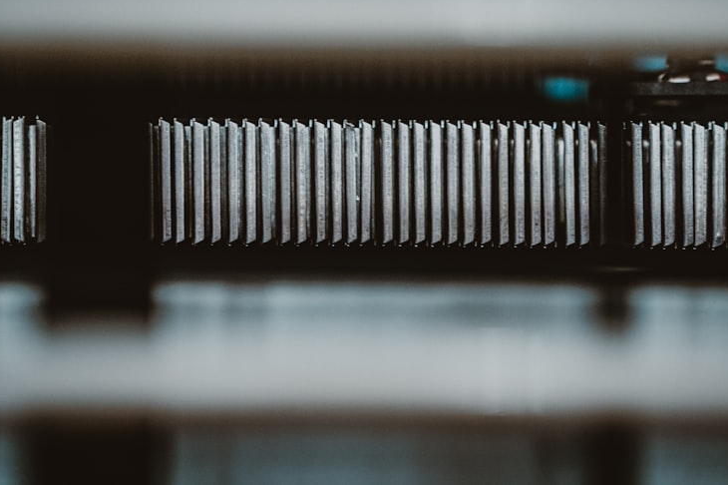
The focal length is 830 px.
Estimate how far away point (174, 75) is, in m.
0.115
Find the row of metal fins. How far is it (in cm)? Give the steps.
Pixel: (380, 184)
Opposite edges: (153, 180), (603, 184)
Apparent size = √((603 - 153)² + (184 - 180)²) = 450 px
Actual size ≈ 6.2 cm
Depth = focal length · actual size / apparent size = 830 · 6.2 / 450 = 11.4 cm
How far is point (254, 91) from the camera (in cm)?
12.1
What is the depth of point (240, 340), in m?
0.112
